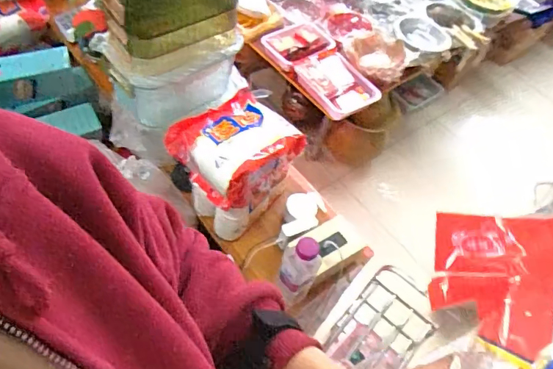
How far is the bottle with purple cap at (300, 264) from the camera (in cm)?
81.4
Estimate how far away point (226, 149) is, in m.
0.875
